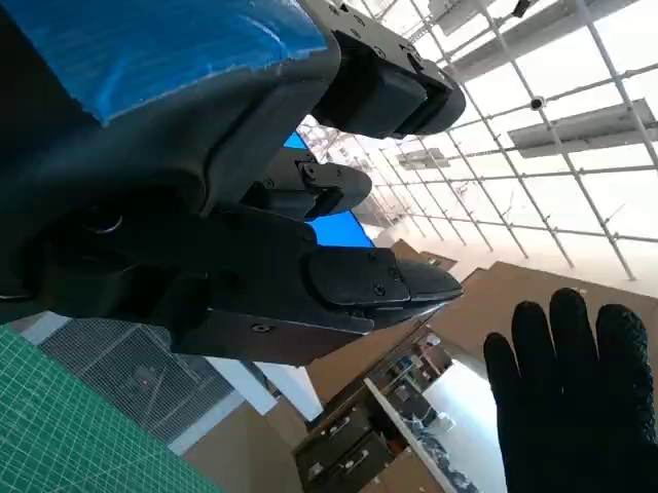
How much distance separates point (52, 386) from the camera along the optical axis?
34.8 cm

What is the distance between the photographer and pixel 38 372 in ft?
1.13

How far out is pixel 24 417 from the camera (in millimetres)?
298

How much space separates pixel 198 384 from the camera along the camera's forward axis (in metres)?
1.22

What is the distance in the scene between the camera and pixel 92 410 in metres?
0.37

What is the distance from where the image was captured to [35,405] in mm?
315
